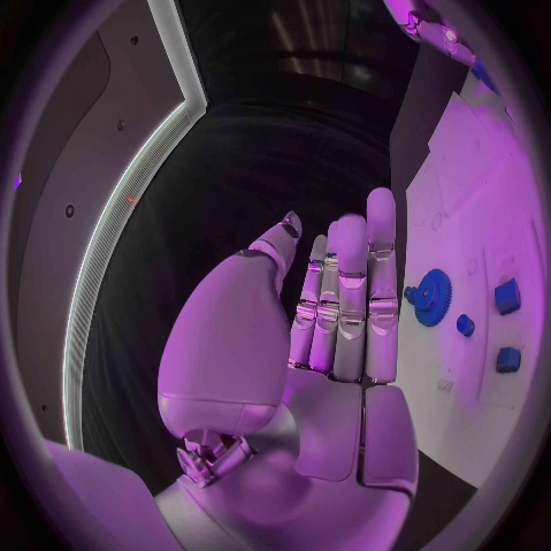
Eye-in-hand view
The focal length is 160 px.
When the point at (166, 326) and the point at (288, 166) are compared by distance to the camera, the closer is the point at (166, 326).
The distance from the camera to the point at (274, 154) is 810 millimetres.
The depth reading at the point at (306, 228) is 655 millimetres.
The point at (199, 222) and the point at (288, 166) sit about 533 millimetres from each other.
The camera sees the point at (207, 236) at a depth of 730 millimetres.
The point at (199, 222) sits 764 millimetres from the camera.
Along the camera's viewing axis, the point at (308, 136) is 816 millimetres out.
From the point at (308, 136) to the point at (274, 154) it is 250 millimetres.
